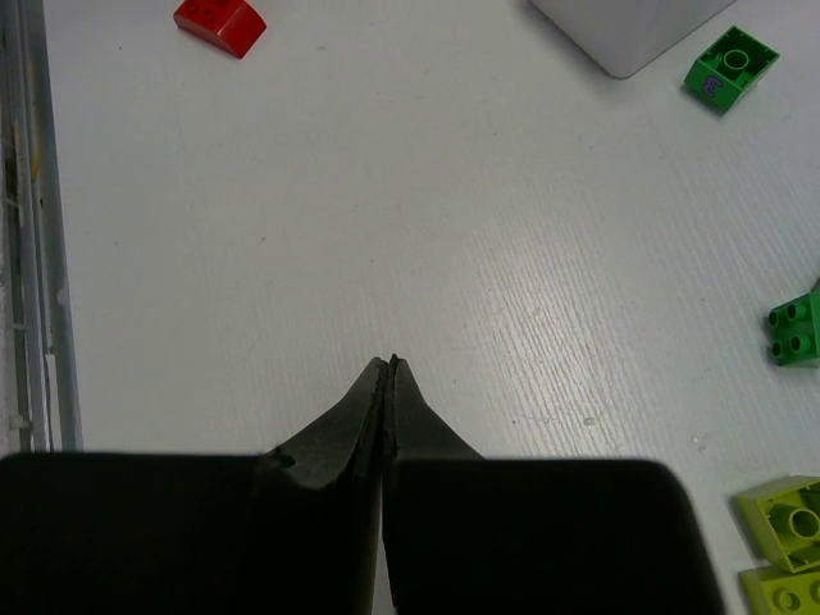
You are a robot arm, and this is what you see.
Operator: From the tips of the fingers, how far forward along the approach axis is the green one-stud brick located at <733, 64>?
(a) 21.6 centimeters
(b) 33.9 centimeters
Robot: a
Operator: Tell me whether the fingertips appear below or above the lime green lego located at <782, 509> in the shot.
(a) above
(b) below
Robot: a
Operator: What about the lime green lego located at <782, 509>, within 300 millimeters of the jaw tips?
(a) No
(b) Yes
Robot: b
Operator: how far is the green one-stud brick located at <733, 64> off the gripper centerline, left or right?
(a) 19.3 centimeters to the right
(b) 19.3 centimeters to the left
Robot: a
